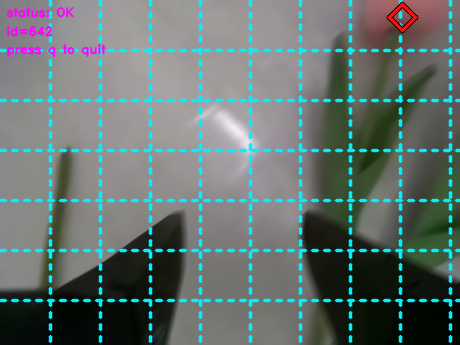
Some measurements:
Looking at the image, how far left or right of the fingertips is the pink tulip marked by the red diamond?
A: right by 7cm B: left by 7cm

A

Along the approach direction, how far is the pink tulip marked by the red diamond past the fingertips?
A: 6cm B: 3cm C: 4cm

A

